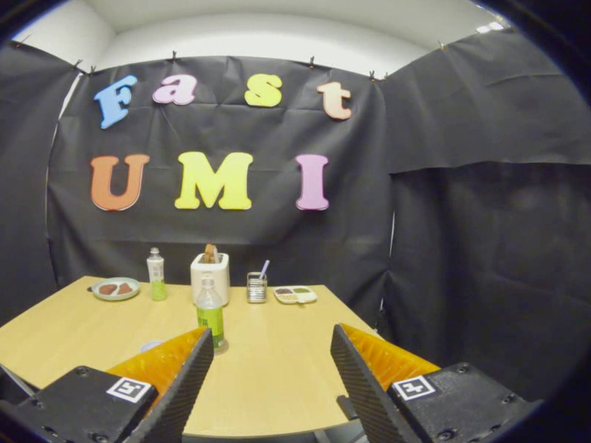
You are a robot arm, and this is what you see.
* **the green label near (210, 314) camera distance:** 485mm
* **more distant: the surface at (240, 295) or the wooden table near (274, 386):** The surface at (240, 295)
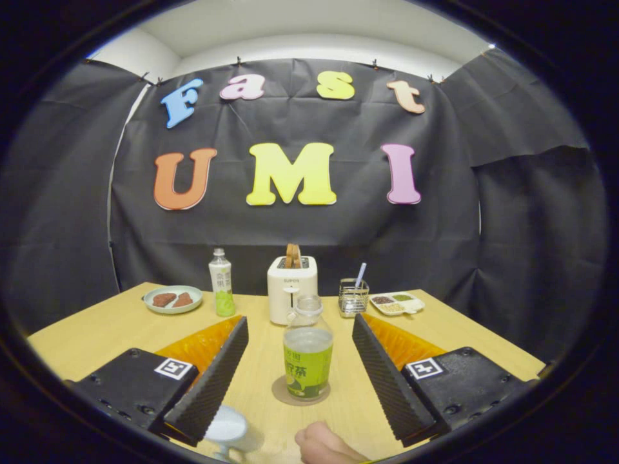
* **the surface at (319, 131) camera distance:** 786mm
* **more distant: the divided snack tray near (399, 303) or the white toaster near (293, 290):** The divided snack tray
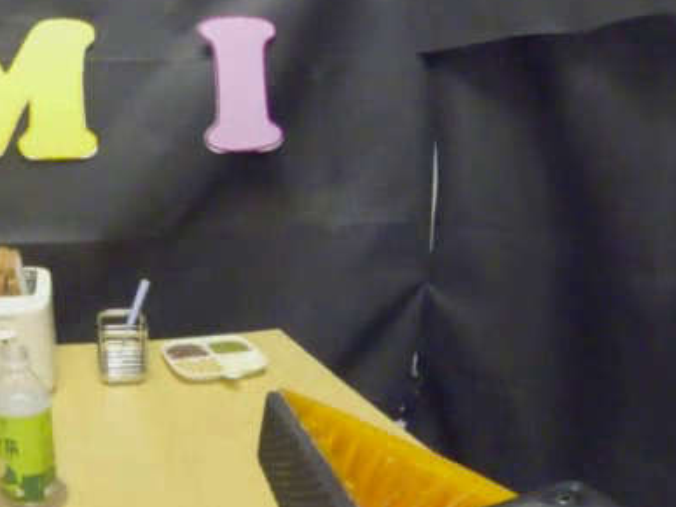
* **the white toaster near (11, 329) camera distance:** 636mm
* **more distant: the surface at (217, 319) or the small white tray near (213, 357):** The surface at (217, 319)
